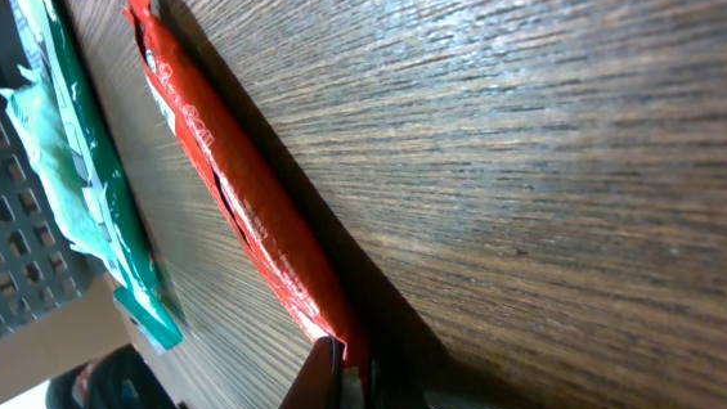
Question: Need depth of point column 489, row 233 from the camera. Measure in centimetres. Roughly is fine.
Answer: about 6 centimetres

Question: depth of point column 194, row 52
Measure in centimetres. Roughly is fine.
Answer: about 12 centimetres

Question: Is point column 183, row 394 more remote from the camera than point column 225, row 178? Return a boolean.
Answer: true

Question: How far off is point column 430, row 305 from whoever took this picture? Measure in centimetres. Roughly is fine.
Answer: about 8 centimetres

